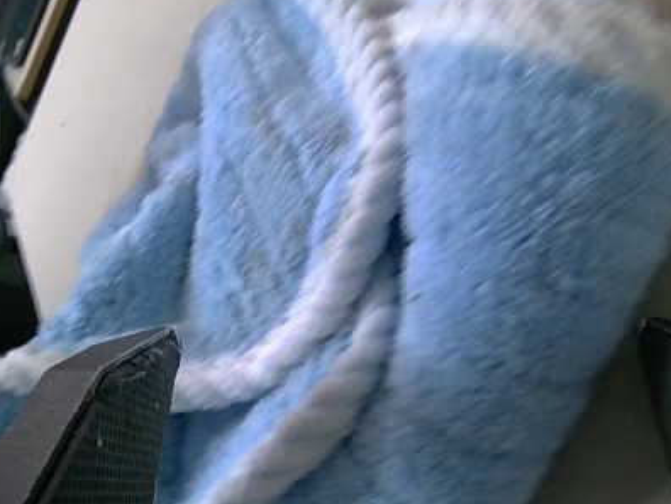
### depth of the towel at x=387, y=309
A rough figure will do.
approx. 9 cm

### Measure the spot at x=582, y=272 to the spot at x=331, y=26, straight line. A rough figure will do.
approx. 6 cm

### So how far away from us is the spot at x=399, y=156 in this picture? A rough figure will do.
approx. 10 cm

### From this vantage point, how far off is the spot at x=582, y=272? A rough figure will do.
approx. 8 cm

### Which lies at the greater depth: the spot at x=331, y=26 or the spot at x=283, y=455?
the spot at x=331, y=26

### For the spot at x=649, y=184 and the spot at x=231, y=117, which is farther from the camera?
the spot at x=231, y=117

### In this picture, how far from the camera is the spot at x=102, y=416? A rough figure will do.
approx. 7 cm

